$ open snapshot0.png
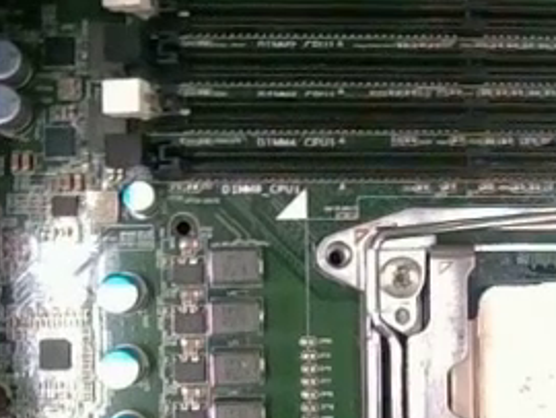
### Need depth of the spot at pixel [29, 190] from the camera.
around 175 mm

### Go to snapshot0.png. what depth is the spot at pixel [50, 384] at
around 171 mm

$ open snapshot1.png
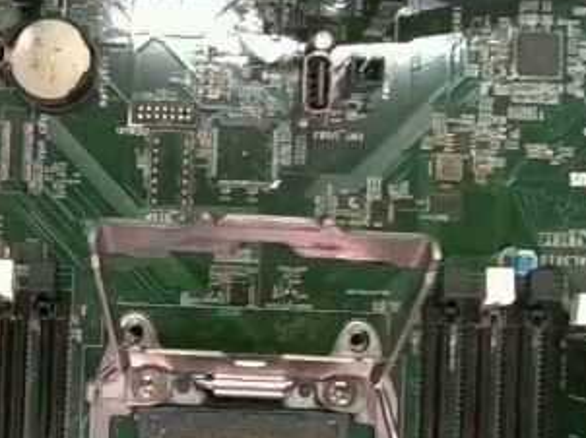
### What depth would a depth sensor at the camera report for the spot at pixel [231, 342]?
around 191 mm

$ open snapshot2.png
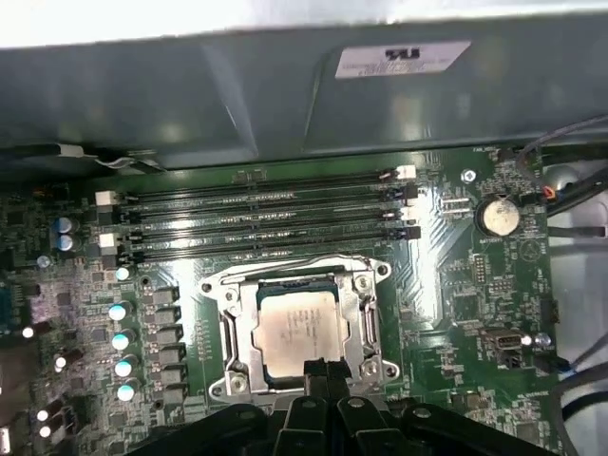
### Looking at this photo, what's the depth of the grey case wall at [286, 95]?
around 111 mm

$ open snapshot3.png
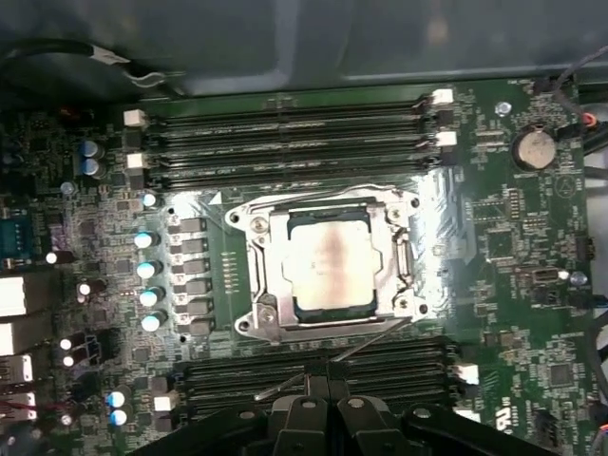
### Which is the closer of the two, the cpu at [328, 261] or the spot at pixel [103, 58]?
the spot at pixel [103, 58]

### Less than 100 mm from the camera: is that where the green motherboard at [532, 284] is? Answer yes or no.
no

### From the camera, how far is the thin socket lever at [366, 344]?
around 198 mm

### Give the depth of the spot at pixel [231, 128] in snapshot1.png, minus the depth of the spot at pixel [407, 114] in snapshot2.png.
55 mm

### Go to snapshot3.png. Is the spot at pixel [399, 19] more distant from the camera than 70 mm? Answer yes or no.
yes

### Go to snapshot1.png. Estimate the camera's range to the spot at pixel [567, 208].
around 201 mm

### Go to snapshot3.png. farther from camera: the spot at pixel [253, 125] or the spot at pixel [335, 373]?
the spot at pixel [253, 125]

